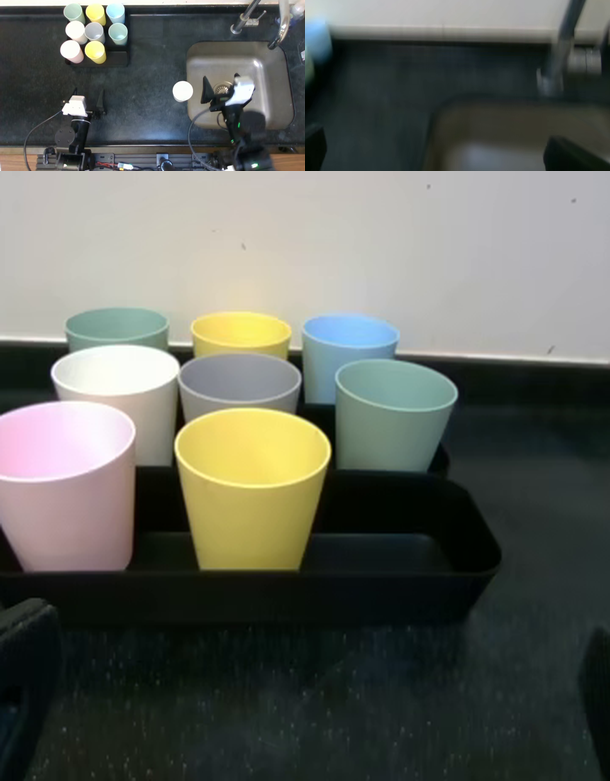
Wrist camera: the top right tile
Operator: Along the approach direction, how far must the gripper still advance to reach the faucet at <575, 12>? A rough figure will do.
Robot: about 28 centimetres
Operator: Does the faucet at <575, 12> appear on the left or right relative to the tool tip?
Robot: right
